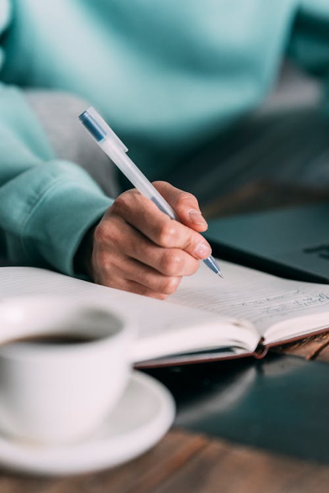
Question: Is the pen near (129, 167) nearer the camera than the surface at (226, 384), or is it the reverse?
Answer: The surface at (226, 384)

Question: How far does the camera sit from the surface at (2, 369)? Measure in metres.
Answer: About 0.466 m

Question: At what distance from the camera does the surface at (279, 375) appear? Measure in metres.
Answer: About 0.563 m

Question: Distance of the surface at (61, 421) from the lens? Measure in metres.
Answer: About 0.471 m

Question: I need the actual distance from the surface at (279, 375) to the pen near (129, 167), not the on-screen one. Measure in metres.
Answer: About 0.175 m

